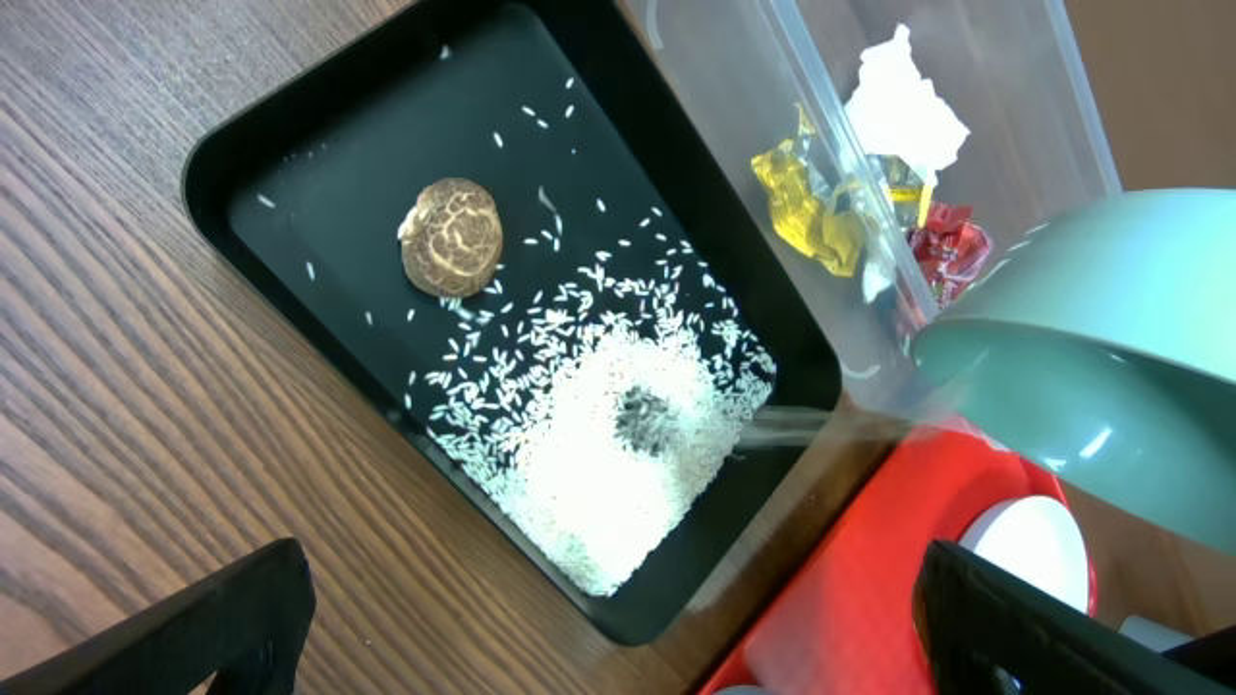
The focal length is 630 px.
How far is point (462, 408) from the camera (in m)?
0.279
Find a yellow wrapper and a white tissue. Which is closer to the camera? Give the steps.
Yellow wrapper: at (817, 228), depth ≈ 30.9 cm
White tissue: at (908, 126), depth ≈ 35.8 cm
Compare the depths: 30.9 < 35.8
Answer: yellow wrapper
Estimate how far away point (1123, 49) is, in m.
0.447
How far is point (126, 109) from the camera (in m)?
0.219
